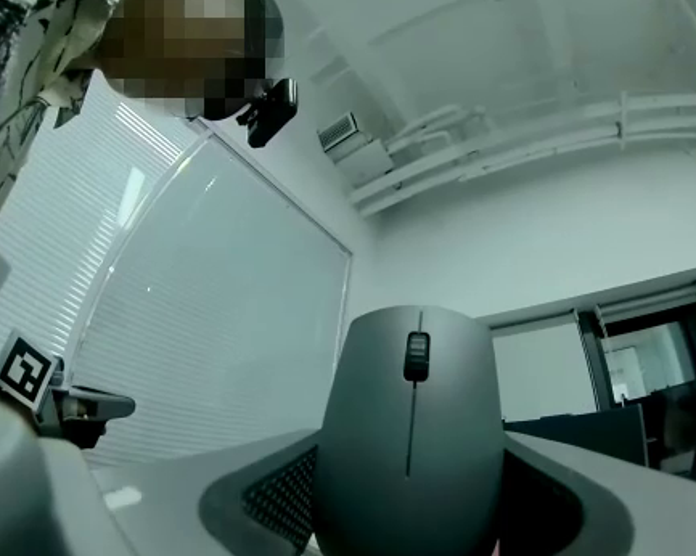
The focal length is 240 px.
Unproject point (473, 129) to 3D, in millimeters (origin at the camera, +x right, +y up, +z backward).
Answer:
(876, 1177, -1581)

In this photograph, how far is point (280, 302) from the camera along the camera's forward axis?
1252mm

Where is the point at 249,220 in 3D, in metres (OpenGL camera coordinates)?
(-0.495, 0.289, -1.245)

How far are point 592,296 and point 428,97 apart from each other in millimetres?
1934

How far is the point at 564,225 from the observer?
108.4 centimetres

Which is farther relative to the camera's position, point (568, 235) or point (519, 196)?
point (519, 196)

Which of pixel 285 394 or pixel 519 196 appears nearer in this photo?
pixel 285 394

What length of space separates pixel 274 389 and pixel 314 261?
0.766 meters

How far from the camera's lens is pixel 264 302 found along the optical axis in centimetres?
118.3

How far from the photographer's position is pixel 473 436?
72 millimetres

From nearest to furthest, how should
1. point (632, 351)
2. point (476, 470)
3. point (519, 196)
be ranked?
point (476, 470)
point (632, 351)
point (519, 196)

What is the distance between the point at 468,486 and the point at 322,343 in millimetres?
1357

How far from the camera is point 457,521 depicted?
0.174 feet

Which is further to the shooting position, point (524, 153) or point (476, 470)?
point (524, 153)

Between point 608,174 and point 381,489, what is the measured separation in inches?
82.62

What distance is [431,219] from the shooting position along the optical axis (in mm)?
1839

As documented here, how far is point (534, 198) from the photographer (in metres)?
1.317

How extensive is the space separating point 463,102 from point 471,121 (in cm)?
33.8

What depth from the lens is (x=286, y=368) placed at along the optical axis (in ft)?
3.784

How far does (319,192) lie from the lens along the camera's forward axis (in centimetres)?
168.7

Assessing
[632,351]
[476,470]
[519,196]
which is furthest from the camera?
[519,196]

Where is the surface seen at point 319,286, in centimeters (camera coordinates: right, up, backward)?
(-17.3, -5.1, -148.3)

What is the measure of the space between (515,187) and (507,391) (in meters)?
1.427
